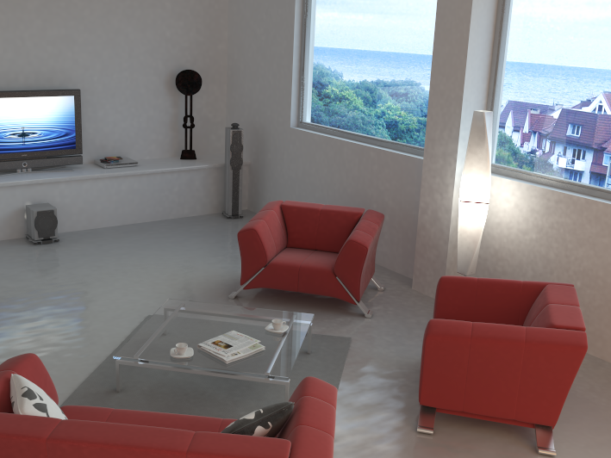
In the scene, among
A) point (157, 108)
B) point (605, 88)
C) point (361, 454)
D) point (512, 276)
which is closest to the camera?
point (361, 454)

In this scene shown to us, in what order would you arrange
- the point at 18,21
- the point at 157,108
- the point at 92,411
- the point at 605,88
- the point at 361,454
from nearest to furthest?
1. the point at 92,411
2. the point at 361,454
3. the point at 605,88
4. the point at 18,21
5. the point at 157,108

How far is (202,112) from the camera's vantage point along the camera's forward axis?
32.5 ft

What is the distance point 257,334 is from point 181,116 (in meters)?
5.06

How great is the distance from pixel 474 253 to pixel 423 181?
94 cm

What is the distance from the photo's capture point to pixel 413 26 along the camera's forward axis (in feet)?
24.1

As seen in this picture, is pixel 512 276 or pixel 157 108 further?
pixel 157 108

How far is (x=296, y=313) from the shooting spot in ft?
19.0

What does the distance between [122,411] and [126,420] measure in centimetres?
11

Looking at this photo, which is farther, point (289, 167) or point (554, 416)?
point (289, 167)

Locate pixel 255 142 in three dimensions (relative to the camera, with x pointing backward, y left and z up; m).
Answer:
(-9.63, 0.63, 1.09)

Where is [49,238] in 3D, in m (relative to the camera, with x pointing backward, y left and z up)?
(-8.18, 2.78, -0.11)

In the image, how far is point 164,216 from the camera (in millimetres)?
9284

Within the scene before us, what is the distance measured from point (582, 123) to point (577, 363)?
7.46ft

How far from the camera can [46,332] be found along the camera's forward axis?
5915 mm

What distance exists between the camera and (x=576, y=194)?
19.8ft

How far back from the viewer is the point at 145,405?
4.89m

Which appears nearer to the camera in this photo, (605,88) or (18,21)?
(605,88)

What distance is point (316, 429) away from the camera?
340cm

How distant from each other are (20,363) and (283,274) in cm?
302

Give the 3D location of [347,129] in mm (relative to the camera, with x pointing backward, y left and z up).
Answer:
(-8316, -456, 1080)

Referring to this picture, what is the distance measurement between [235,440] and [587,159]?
400cm

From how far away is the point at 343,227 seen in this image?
7069 mm
